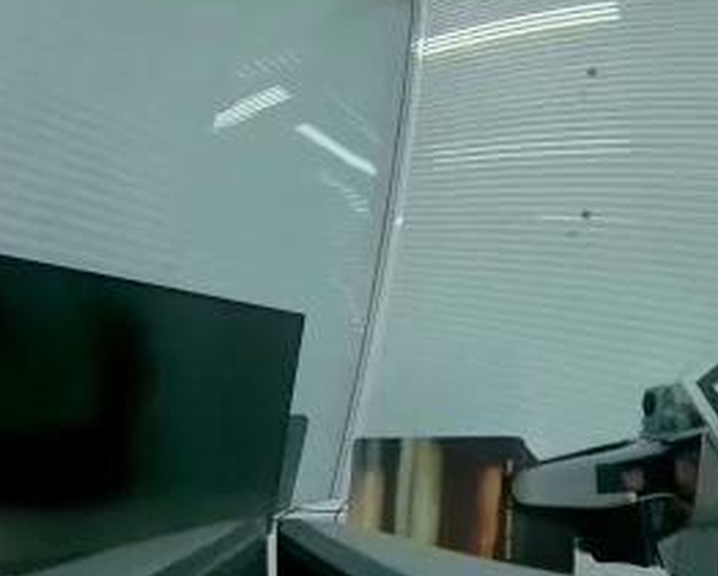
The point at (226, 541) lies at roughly 81 mm from the camera.
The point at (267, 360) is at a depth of 545 mm.
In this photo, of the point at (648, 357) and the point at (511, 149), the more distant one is the point at (511, 149).
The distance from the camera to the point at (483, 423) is 864 mm.
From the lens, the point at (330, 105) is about 875 mm away.
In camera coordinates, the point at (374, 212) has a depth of 1036 mm.
